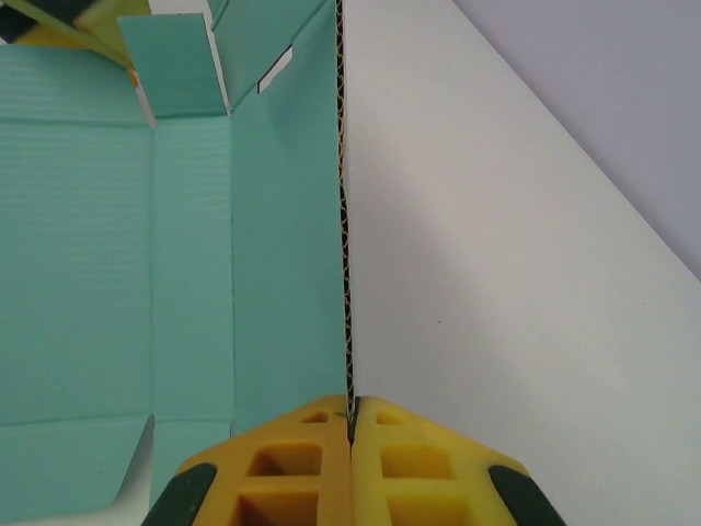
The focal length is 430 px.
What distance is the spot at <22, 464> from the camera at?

Looks like 18.3 cm.

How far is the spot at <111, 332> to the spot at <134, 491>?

Around 7.3 cm.

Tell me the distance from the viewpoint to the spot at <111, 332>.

Depth: 20.0 cm.

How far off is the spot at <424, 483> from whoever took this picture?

The spot at <424, 483> sits about 6.0 cm away.

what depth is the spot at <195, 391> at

About 20.2 cm from the camera.

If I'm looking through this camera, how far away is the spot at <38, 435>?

18.8 cm from the camera.

